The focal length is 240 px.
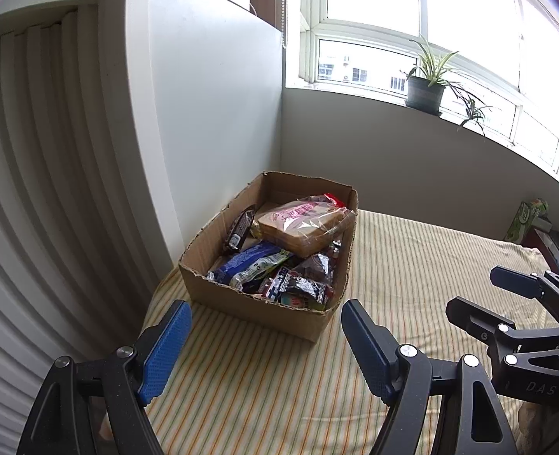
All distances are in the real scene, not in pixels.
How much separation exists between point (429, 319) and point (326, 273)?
6.13 inches

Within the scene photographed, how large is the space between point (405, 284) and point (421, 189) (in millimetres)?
638

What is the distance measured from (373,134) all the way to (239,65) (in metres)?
0.521

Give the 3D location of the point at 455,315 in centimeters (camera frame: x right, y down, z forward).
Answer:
(11.4, 5.4, 11.6)

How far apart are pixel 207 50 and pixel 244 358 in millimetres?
387

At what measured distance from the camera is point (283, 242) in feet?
0.945

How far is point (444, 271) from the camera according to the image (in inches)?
12.43

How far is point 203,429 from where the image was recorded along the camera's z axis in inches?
5.72

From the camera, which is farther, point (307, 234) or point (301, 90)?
point (301, 90)

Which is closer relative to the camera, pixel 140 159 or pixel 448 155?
pixel 140 159

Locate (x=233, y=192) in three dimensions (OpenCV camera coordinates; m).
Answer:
(-0.091, -0.071, 0.468)

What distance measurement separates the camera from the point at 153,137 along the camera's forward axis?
0.668 ft

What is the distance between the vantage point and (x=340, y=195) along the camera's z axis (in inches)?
15.44

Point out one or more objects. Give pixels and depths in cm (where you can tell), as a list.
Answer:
- blue packet [247,264]: 26.9 cm
- bagged bread loaf [301,225]: 28.7 cm
- green box [521,221]
- cardboard box [255,314]: 22.0 cm
- potted plant [424,88]: 58.1 cm

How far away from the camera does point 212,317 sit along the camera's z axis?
246 millimetres

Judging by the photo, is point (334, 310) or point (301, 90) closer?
point (334, 310)

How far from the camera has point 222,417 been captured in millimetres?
158

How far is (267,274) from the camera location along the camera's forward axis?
26.8cm
